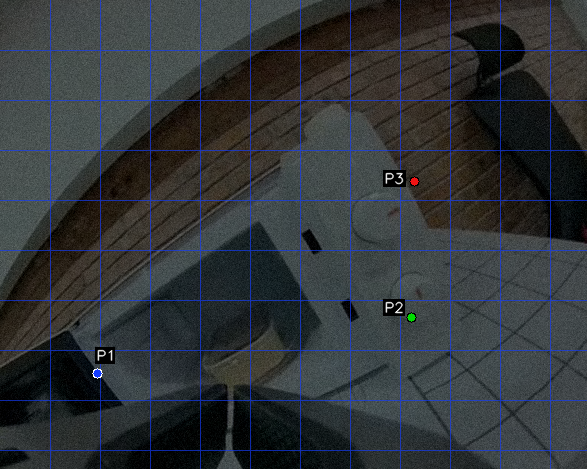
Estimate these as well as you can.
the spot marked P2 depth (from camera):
184 millimeters.
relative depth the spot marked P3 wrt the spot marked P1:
512 millimeters.
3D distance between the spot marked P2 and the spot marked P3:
626 millimeters.
